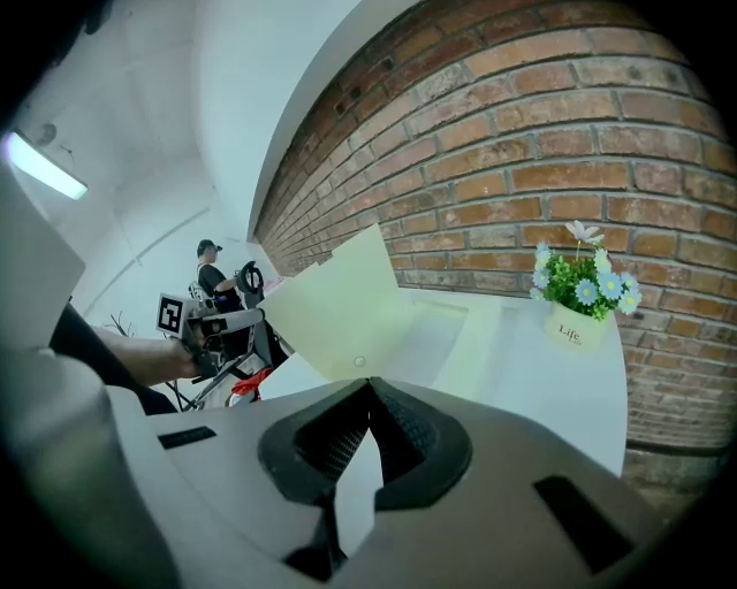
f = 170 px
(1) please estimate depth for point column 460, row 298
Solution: 18.6 inches.
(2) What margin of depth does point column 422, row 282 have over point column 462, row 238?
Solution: 7.5 inches.
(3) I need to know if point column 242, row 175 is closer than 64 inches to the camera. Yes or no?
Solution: Yes.
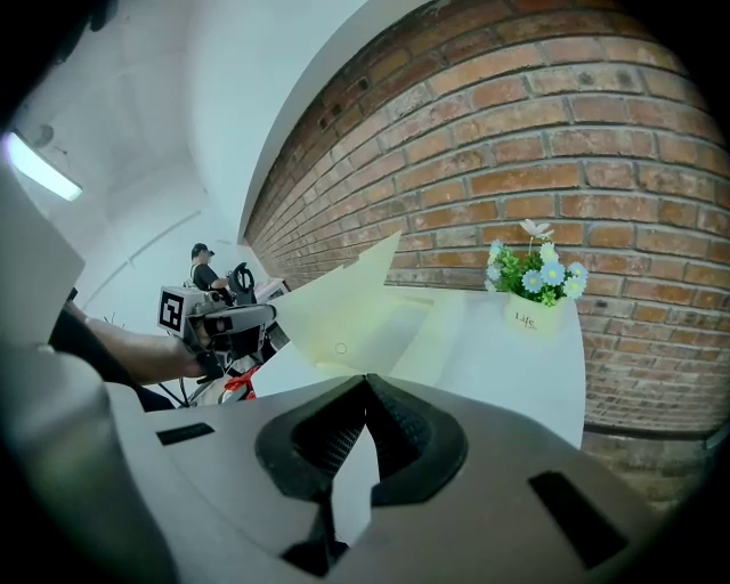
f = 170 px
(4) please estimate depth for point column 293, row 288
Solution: 69.7 inches.
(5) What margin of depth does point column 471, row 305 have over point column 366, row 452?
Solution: 6.9 inches.
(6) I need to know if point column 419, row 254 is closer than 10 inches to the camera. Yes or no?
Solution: No.
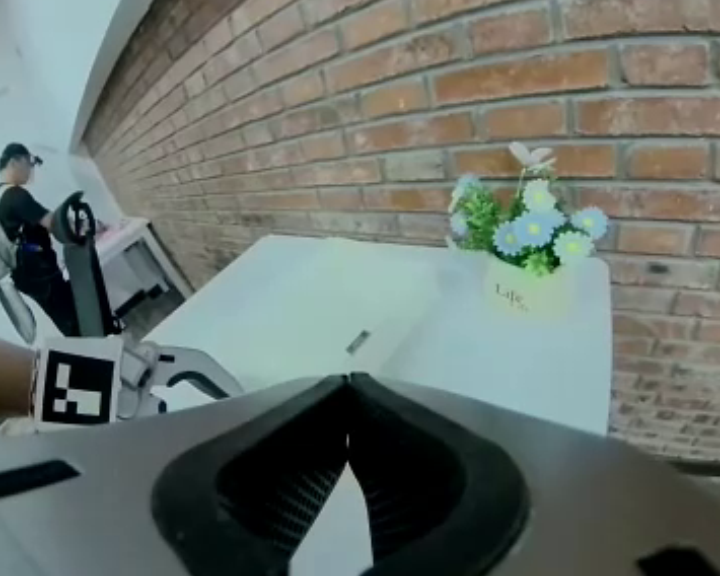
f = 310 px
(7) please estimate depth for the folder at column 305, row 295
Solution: 23.2 inches.
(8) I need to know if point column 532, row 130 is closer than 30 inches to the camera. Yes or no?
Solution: Yes.
